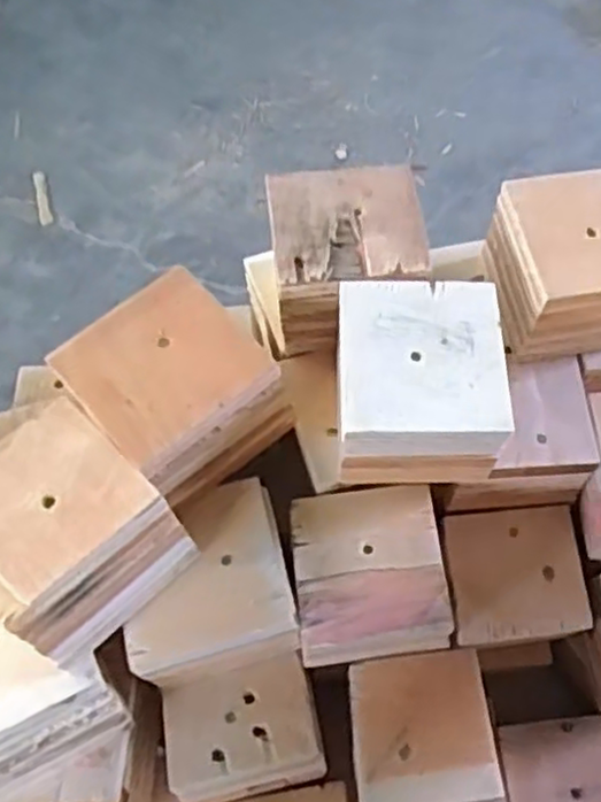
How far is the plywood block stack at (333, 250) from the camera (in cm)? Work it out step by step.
Endpoints: (332, 169), (331, 345)
Real span: about 11.2 cm
Span in pixels = sqrt((332 - 331)^2 + (345 - 169)^2) = 176 px
Focal length: about 800 px
Depth = focal length * real span / span in pixels = 800 * 11.2 / 176 = 50.9 cm
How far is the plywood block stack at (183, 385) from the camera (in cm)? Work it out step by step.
Endpoints: (115, 306), (240, 468)
Real span: about 11.6 cm
Span in pixels = sqrt((240 - 115)^2 + (468 - 306)^2) = 205 px
Depth = focal length * real span / span in pixels = 800 * 11.6 / 205 = 45.3 cm
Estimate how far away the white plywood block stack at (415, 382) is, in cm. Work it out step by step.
Endpoints: (425, 280), (425, 483)
Real span: about 11.9 cm
Span in pixels = 483 - 280 = 203 px
Depth = focal length * real span / span in pixels = 800 * 11.9 / 203 = 46.9 cm
